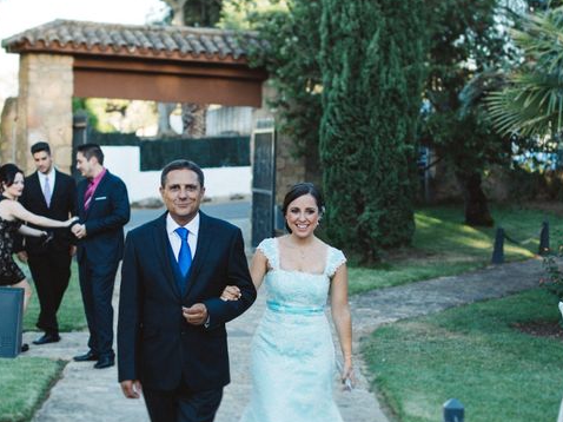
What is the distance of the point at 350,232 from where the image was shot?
18.6m

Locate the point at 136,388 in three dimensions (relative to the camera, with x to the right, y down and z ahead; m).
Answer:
(-0.71, 0.86, 5.25)

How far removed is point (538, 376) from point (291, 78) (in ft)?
39.3

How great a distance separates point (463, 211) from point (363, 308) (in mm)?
14181

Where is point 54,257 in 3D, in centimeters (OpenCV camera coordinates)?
(-219, 45, 1046)

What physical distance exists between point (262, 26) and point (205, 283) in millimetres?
16874

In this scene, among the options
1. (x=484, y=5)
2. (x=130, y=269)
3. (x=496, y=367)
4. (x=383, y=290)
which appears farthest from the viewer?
(x=484, y=5)

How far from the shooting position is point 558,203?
2984 centimetres

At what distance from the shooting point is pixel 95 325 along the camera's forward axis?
972 cm

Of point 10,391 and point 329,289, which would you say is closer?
point 329,289

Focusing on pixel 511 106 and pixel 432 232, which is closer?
pixel 511 106

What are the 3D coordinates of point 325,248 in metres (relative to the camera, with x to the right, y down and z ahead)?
(0.25, 0.21, 6.10)

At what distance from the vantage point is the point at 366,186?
61.3 feet

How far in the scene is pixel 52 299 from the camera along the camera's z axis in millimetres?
10696

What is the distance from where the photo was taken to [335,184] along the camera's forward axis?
61.8 feet

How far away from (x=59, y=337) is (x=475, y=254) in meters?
11.7

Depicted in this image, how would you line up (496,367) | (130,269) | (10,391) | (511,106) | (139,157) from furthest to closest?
(139,157)
(511,106)
(496,367)
(10,391)
(130,269)

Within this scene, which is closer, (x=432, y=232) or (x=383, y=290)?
(x=383, y=290)

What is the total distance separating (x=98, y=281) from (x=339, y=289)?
404 cm

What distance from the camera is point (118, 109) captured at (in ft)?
184

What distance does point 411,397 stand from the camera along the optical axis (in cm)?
869

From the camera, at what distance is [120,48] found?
20.5 metres

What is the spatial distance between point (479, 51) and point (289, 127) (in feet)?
17.4
